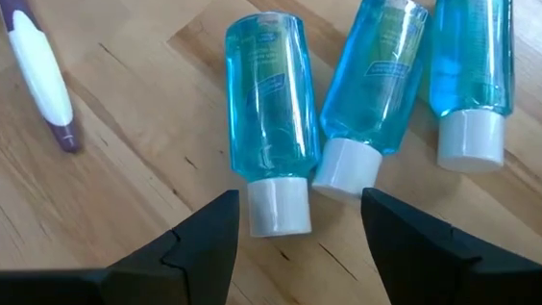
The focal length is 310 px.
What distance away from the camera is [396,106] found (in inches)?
4.33

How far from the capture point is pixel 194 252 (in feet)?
0.21

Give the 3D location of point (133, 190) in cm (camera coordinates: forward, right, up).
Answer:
(12.3, -5.4, -1.5)

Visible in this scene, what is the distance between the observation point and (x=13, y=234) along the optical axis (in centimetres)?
11.8

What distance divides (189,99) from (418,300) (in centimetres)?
10.9

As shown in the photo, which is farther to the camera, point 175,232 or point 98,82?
point 98,82

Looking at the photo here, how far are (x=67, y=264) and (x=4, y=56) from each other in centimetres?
9.9

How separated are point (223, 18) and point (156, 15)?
0.104 feet

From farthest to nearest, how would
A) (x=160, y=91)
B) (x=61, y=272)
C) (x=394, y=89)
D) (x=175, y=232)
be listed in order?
(x=160, y=91) → (x=394, y=89) → (x=175, y=232) → (x=61, y=272)

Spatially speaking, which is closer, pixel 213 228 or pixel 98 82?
pixel 213 228

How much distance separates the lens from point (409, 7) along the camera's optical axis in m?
0.12

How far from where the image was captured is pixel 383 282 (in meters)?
0.09

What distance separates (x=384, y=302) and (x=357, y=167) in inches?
2.03

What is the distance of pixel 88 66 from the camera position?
0.14m

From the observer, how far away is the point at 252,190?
4.34 inches

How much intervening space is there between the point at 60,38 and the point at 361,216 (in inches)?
6.01

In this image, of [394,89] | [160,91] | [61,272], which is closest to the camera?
[61,272]

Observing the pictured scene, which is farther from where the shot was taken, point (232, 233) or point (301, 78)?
point (301, 78)

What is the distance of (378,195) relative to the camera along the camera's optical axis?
9.6cm

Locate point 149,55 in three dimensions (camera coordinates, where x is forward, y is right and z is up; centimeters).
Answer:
(13.8, -5.4, 4.4)

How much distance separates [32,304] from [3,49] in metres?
0.16

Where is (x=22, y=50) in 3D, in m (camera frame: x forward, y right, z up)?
(0.130, -0.105, 0.043)

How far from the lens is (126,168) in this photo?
12.5cm
